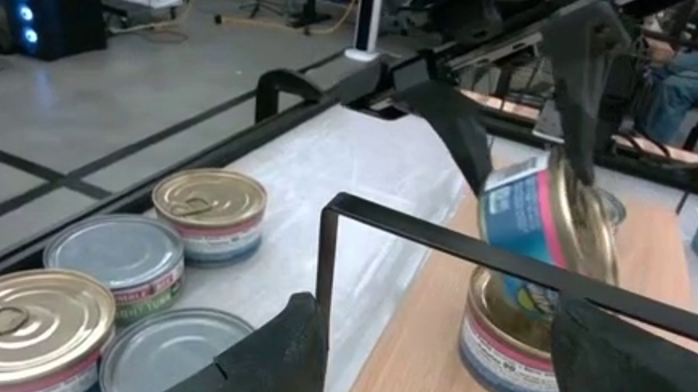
the spot at pixel [40, 79] distance to camera: 343 centimeters
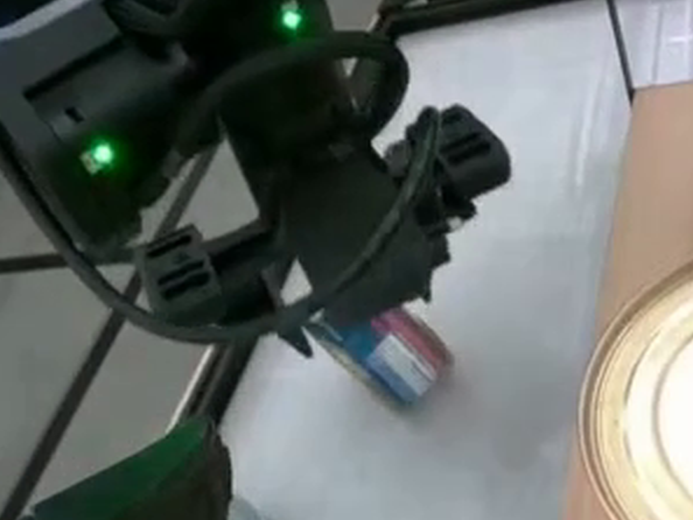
the spot at pixel [199, 455] distance to camera: 9 centimeters
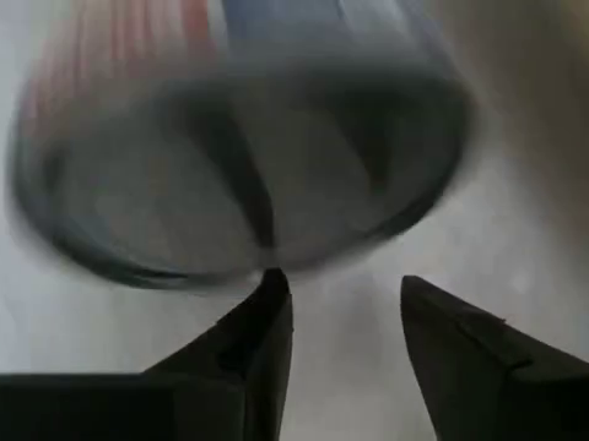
the spot at pixel [221, 315] distance to camera: 13 centimeters
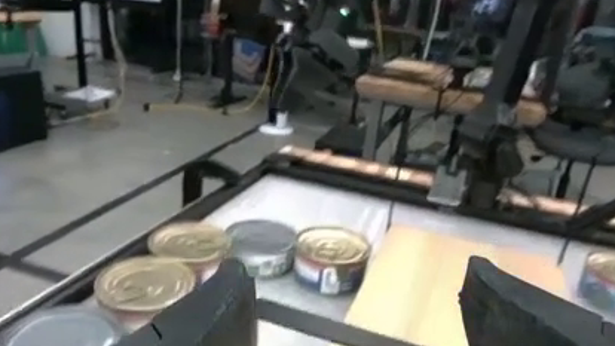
the spot at pixel [162, 147] distance to camera: 419 centimeters
